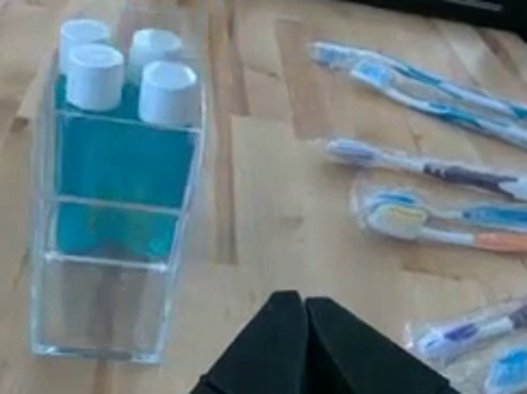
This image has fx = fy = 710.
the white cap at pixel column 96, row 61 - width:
2cm
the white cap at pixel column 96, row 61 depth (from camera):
29cm
